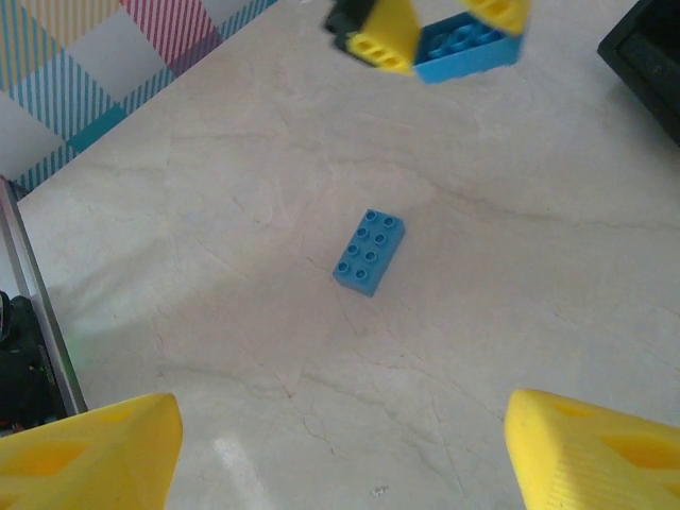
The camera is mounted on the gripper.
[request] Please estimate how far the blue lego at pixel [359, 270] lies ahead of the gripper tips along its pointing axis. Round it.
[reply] 21 centimetres
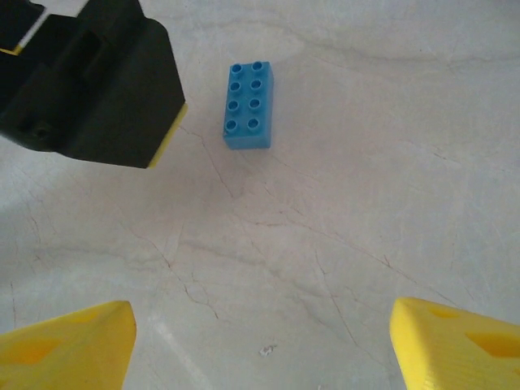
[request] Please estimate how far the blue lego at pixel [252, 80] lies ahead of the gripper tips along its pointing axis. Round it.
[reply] 18 centimetres
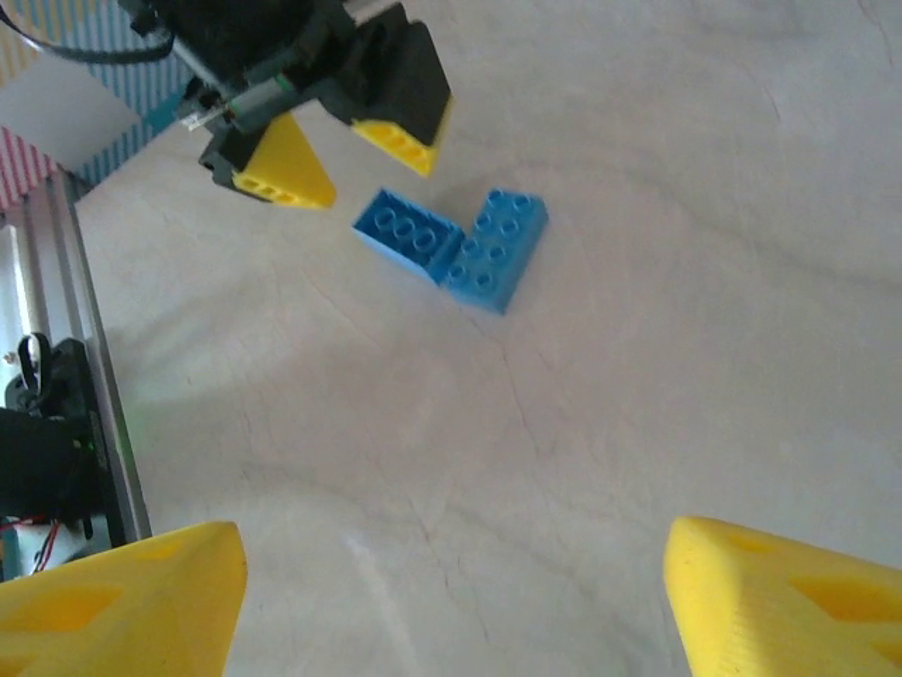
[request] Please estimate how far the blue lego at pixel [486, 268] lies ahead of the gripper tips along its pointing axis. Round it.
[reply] 21 centimetres
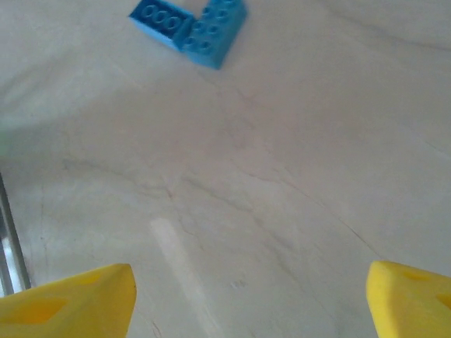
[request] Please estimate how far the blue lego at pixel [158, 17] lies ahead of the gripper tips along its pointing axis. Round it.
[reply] 25 centimetres
